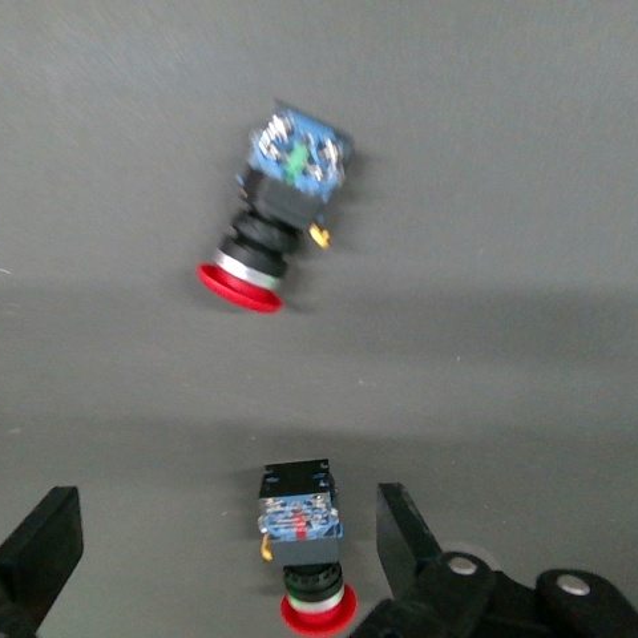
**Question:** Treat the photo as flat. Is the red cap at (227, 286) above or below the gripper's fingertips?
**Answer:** The red cap at (227, 286) appears above the gripper's fingertips in the photo.

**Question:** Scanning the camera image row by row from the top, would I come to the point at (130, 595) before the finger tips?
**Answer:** No.

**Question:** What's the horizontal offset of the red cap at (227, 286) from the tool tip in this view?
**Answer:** Roughly 4 mm left for the red cap at (227, 286).

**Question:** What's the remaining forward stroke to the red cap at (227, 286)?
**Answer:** It's 50 mm.

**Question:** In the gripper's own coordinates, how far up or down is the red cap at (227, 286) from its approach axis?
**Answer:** About 74 mm up.

